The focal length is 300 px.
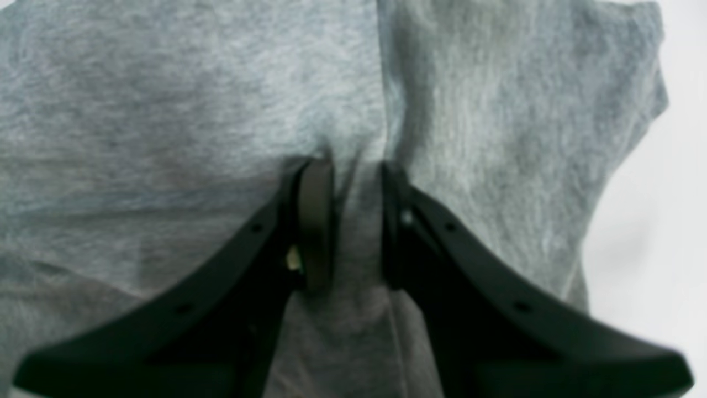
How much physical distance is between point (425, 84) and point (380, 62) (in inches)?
0.68

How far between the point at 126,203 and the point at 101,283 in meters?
0.030

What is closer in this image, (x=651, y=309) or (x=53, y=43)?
(x=53, y=43)

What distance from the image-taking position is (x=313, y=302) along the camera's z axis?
0.348 ft

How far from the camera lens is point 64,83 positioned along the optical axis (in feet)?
0.329

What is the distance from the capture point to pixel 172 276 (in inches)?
4.20

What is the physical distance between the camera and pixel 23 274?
0.106m

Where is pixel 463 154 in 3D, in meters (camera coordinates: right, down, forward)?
(0.040, -0.016, 0.111)

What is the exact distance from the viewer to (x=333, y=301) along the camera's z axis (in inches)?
4.15

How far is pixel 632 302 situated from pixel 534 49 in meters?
0.121

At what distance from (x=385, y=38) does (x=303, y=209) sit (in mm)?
67

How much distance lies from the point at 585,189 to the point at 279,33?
0.124 meters

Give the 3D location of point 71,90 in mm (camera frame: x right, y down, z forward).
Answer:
(-96, -37, 101)

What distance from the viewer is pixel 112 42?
10.0 centimetres

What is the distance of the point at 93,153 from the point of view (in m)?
0.103

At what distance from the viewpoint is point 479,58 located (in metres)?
0.108

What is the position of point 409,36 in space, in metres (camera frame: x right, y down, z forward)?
(0.019, -0.056, 0.105)

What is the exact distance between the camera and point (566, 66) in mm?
112

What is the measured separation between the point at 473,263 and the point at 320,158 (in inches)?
2.38
